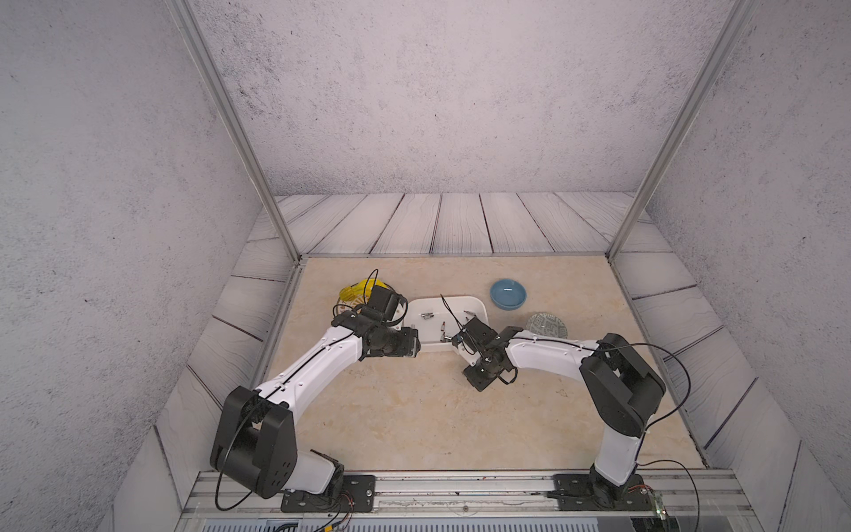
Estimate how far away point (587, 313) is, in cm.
106.6
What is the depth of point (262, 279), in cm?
105.4
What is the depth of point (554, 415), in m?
0.86
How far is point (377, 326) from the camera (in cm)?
62.1
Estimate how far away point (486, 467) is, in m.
0.79
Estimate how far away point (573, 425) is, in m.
0.84
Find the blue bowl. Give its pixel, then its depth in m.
(509, 295), 1.092 m
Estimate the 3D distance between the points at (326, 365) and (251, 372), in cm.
62.1
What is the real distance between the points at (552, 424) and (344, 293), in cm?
70.1
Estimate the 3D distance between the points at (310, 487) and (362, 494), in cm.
19.7
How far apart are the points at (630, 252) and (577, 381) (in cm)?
81.6
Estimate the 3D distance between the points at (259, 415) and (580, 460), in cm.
71.6
